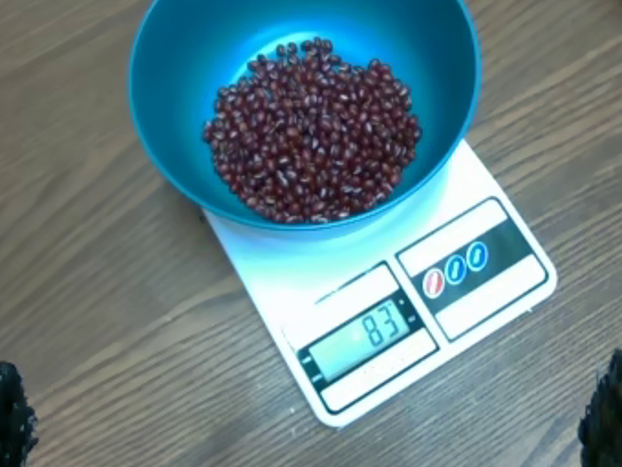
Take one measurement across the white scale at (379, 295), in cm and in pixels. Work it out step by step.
True size ≈ 15.1 cm
Edges: (266, 324), (502, 192)
Size in the image = sqrt((502 - 266)^2 + (324 - 192)^2) = 270 px
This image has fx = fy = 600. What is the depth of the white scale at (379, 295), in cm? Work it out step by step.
Distance from the camera = focal length * true size / size in the image = 600 * 15.1 / 270 = 33.6 cm
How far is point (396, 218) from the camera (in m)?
0.335
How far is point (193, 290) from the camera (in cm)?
34.9
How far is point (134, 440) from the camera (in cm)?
32.1
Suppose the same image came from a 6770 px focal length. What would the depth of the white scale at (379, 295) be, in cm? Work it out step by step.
Distance from the camera = focal length * true size / size in the image = 6770 * 15.1 / 270 = 378.6 cm
